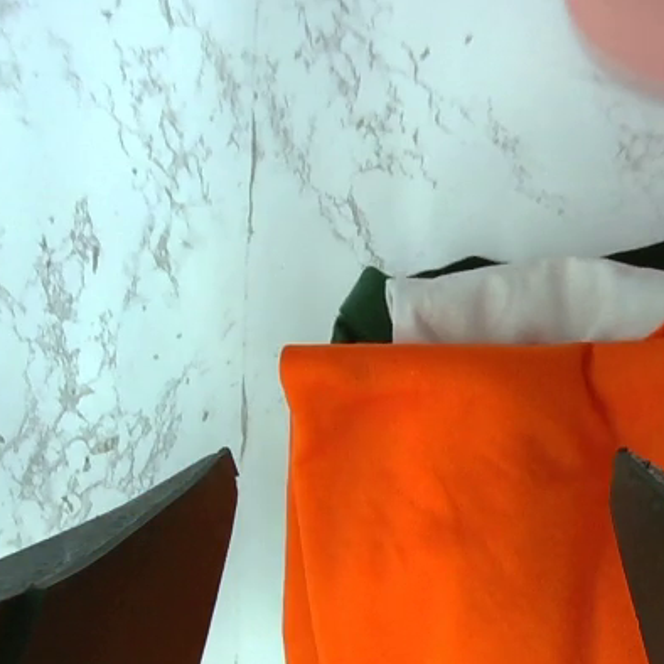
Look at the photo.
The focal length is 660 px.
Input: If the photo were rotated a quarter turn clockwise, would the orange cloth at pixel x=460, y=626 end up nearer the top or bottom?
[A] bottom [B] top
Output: [A] bottom
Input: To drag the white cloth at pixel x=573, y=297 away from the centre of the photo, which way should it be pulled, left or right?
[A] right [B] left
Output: [A] right
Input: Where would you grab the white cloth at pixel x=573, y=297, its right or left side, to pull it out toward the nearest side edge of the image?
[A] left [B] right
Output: [B] right
